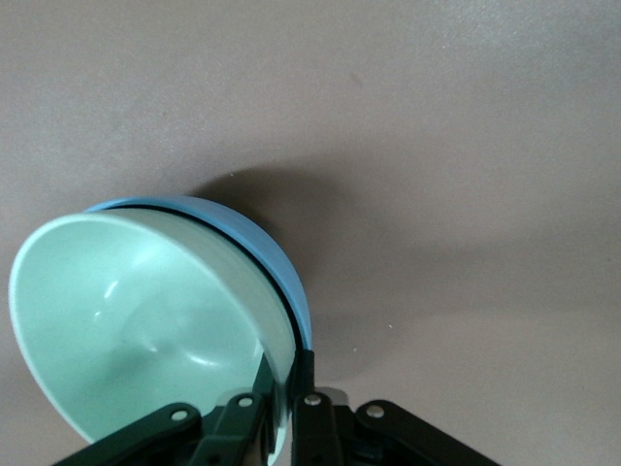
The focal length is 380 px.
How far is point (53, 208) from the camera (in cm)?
22.0
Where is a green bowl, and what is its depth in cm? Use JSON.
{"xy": [143, 313], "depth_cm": 20.0}
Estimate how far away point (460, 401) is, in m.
0.219
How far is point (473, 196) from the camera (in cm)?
17.7
